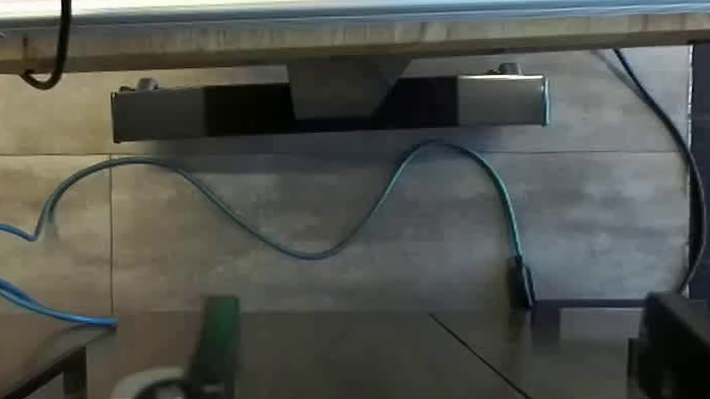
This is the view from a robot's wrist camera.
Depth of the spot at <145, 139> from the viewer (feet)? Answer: 3.9 ft.
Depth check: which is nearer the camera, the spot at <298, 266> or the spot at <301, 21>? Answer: The spot at <301, 21>.
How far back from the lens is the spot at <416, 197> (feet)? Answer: 4.0 ft.
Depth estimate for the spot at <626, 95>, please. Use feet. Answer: 4.1 ft.
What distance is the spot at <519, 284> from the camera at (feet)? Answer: 4.0 ft.
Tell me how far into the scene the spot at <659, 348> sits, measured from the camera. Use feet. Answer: 0.5 ft.
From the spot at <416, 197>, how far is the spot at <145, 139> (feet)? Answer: 1.5 ft.
